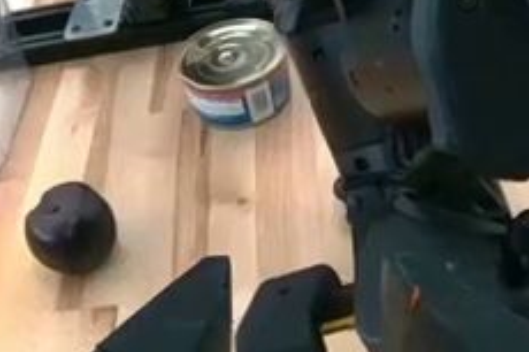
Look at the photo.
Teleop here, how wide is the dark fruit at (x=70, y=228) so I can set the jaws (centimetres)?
5.4
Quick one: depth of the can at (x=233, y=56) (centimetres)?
56.6
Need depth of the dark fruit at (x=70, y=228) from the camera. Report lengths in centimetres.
46.4
